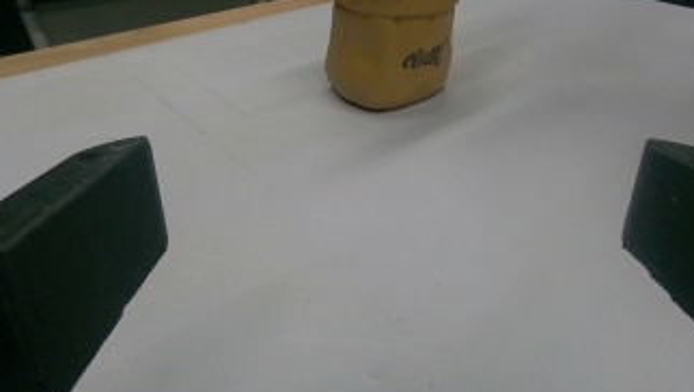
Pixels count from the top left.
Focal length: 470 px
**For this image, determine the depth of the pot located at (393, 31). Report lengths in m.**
0.264 m

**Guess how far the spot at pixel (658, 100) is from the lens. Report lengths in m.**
0.315 m

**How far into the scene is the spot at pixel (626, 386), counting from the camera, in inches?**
5.9 in

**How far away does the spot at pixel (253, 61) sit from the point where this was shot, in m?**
0.359 m

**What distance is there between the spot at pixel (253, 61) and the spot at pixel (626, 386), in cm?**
31.3 cm

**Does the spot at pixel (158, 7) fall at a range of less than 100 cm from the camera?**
Nope

